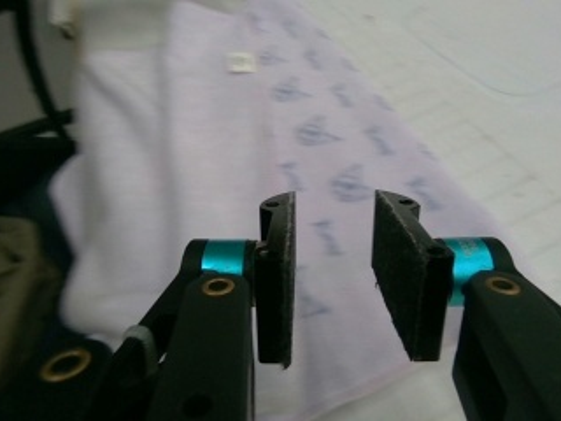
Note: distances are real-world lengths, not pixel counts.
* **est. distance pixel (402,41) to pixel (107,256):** 275 mm
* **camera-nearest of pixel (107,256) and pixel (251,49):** pixel (107,256)
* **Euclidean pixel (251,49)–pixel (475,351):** 327 mm
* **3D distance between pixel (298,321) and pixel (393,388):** 51 mm
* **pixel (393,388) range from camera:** 160 mm
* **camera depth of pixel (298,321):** 185 mm
